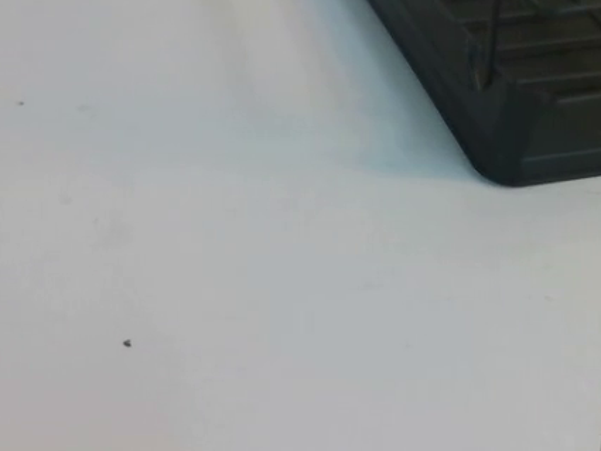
Guess how far point (229,403) is from the lens. A rough figure will do.
28 cm

Looking at this photo, what's the depth of point (88,270)? A rough figure will do.
33 cm

In terms of depth, which comes first from the camera: point (239,161) or point (62,303)?
point (62,303)

What's the z-distance of point (361,50) from the camera? A rough figure will do.
46 cm

